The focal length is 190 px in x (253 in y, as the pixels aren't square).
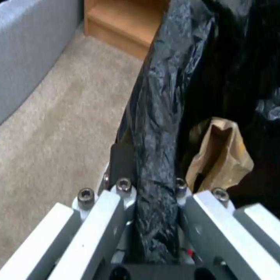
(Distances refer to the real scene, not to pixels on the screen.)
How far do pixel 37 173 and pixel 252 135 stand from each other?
0.427 m

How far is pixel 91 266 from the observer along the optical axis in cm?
6.0

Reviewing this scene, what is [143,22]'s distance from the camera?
73.2 centimetres

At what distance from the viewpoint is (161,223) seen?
8.8 cm

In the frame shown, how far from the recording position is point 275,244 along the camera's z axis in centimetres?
6.9

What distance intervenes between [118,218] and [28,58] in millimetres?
525

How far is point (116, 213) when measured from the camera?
0.082 meters

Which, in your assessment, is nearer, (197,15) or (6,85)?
(197,15)

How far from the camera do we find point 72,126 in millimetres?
515

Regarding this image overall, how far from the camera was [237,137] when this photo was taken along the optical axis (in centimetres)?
20.7

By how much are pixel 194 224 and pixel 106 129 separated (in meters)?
0.467

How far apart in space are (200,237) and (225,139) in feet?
0.481

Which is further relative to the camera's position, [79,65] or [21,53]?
[79,65]

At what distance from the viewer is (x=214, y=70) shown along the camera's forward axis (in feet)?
0.577

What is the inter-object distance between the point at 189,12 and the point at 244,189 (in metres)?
0.190

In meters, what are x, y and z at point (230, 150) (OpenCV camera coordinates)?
(0.099, 0.009, 0.218)

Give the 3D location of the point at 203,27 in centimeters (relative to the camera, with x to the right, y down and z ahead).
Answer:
(4.2, -5.6, 12.9)

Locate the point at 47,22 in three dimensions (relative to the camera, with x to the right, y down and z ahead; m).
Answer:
(-0.264, -0.252, 0.515)

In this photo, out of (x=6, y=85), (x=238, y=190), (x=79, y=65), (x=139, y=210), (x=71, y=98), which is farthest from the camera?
(x=79, y=65)

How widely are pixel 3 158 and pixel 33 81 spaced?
7.48 inches

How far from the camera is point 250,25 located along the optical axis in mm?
163

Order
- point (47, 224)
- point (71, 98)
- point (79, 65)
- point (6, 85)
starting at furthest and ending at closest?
point (79, 65) > point (71, 98) > point (6, 85) > point (47, 224)

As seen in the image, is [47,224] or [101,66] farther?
[101,66]
